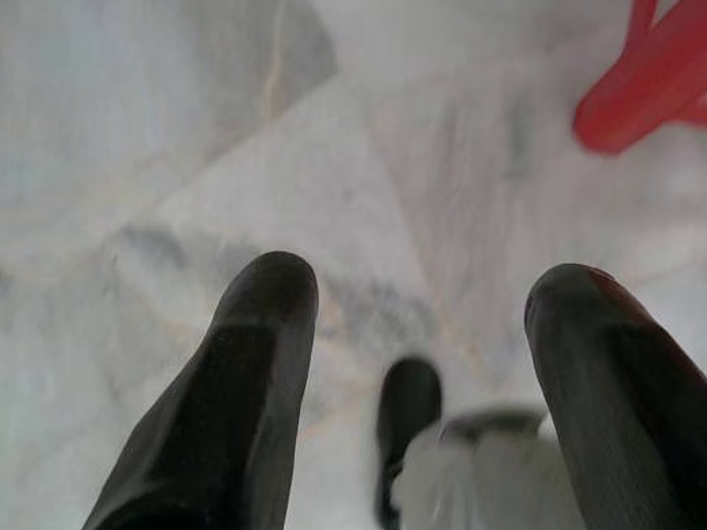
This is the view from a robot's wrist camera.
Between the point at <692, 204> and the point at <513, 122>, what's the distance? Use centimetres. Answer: 24.0 cm
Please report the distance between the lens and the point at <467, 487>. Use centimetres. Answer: 25.2 cm
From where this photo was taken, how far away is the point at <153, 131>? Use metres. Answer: 0.671 m
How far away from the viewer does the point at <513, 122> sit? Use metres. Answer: 0.658 m
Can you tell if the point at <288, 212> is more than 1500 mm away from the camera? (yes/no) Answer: No
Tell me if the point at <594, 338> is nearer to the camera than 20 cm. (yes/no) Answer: Yes
